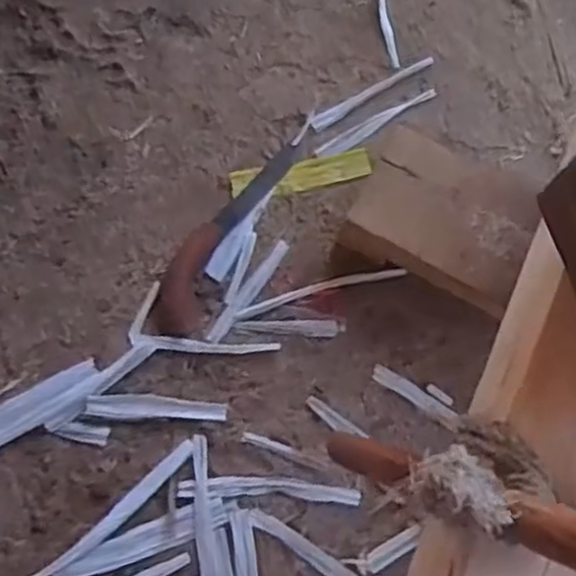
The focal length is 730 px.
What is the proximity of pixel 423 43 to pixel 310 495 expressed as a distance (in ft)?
1.803

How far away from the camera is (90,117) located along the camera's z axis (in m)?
0.842

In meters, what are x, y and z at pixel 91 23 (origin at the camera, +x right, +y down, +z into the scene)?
(-0.239, -0.321, 0.861)

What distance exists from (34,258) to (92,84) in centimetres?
21.7

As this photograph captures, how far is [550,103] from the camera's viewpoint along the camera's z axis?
2.876 ft

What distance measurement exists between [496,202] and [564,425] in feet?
0.900

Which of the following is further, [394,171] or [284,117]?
[284,117]

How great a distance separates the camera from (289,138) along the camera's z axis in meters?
0.853

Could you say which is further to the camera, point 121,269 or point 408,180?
point 121,269

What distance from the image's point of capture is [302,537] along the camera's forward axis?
0.787m

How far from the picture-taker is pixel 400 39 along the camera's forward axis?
880 mm

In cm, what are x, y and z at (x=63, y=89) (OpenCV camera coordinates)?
(-26.4, -23.5, 84.6)

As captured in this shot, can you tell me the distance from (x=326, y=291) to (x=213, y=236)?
142 mm

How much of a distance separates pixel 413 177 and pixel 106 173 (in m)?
0.350

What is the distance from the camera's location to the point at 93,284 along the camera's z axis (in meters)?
0.803

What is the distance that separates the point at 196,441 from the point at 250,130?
356mm

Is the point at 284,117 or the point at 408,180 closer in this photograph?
the point at 408,180

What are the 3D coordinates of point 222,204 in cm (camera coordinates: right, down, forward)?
(-7.5, -9.7, 83.0)

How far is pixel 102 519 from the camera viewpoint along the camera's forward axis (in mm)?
750

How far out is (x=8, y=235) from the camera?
2.669 feet

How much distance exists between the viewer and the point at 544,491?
1.685 ft
